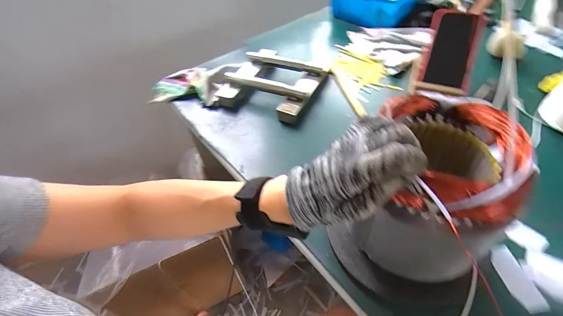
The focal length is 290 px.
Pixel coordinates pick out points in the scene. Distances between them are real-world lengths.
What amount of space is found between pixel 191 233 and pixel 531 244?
16.33 inches

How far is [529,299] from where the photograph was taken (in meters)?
0.322

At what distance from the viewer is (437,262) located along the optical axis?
0.993ft

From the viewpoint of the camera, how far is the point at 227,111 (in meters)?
0.580

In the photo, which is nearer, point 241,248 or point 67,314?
point 67,314

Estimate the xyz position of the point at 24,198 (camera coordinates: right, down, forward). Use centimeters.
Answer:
(-21.9, 3.4, 24.5)

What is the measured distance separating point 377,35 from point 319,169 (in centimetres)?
60.1

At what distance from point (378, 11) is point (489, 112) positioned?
58.1 centimetres

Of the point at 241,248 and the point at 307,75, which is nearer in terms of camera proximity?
the point at 307,75

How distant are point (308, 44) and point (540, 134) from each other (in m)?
0.512

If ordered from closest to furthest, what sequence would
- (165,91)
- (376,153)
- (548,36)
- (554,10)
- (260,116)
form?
(376,153)
(260,116)
(165,91)
(548,36)
(554,10)

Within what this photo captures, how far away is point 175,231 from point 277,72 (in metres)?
0.425

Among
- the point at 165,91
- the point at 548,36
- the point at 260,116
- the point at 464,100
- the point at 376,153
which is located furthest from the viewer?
the point at 548,36

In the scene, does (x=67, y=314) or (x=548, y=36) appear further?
(x=548, y=36)

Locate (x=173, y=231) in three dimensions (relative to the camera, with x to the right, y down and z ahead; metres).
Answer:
(-0.124, 0.085, 0.332)

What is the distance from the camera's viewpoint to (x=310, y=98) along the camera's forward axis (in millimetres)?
562

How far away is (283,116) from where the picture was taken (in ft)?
1.745

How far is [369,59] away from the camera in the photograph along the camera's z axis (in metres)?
0.653

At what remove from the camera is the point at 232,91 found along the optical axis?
0.599 m

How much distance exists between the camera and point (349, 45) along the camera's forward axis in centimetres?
72.0

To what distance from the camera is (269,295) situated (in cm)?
101.6

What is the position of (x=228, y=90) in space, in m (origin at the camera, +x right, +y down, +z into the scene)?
(-0.111, -0.141, 0.598)

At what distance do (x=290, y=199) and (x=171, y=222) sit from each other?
0.485 feet
